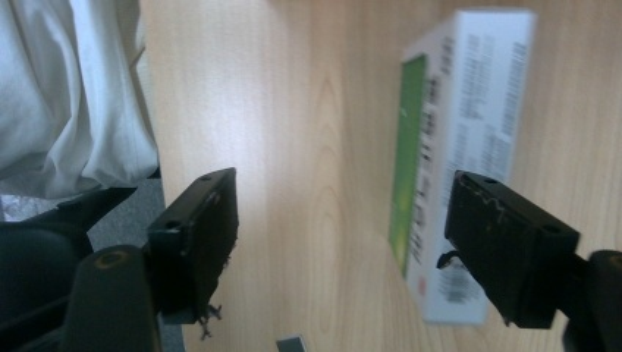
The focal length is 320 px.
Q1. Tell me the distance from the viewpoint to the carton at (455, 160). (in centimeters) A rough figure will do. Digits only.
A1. 14

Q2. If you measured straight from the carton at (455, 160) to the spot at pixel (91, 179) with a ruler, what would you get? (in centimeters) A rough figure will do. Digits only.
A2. 32

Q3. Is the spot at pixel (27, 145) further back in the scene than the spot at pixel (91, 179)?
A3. Nope.

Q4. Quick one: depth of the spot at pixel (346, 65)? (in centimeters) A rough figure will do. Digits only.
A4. 22

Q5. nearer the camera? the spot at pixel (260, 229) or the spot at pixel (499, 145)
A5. spot at pixel (499, 145)

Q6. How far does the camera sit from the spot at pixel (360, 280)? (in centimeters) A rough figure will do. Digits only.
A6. 26

